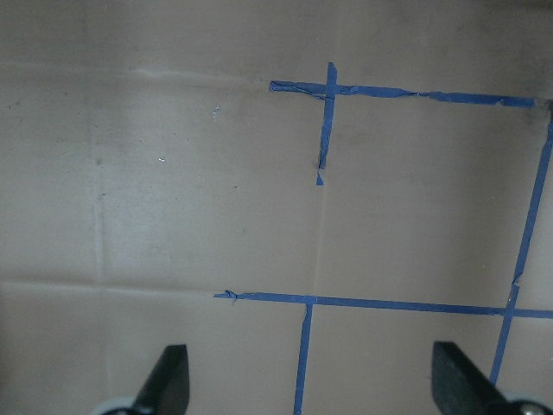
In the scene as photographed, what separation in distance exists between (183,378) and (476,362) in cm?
47.4

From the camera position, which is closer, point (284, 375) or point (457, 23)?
point (457, 23)

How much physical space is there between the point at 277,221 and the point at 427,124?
192mm

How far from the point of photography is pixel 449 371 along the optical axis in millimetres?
130

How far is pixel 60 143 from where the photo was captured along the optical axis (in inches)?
17.09

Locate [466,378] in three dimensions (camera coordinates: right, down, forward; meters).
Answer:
(0.056, 0.051, 0.119)

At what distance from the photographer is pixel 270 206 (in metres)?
0.45

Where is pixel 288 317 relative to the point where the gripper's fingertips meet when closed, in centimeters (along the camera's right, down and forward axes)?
(0.0, 7.5, 32.4)

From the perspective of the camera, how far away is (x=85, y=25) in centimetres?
40.4

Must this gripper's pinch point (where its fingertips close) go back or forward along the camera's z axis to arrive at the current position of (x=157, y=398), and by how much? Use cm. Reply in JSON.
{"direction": "back", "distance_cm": 4.9}

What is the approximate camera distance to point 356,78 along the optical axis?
415mm

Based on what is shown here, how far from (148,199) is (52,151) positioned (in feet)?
0.37

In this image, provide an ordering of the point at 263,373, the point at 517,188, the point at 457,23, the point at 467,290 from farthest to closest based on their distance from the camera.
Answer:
the point at 263,373
the point at 467,290
the point at 517,188
the point at 457,23

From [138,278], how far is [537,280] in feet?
1.54

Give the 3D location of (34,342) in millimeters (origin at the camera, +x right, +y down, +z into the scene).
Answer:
(-302, 168, 497)

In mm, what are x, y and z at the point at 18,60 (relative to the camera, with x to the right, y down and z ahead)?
(-269, -152, 413)

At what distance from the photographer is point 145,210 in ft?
1.48

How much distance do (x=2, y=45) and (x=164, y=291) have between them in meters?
0.31

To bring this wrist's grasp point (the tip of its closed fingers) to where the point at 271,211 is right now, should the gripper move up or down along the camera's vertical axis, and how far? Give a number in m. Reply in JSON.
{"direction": "up", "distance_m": 0.053}

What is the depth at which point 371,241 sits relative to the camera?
0.46 metres

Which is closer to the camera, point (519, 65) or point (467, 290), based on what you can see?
point (519, 65)

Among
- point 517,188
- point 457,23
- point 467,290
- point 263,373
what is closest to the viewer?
point 457,23

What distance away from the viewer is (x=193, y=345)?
0.49m

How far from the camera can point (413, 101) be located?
0.42m

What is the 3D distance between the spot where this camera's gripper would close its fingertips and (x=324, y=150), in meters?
0.30

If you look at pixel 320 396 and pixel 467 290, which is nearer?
pixel 467 290
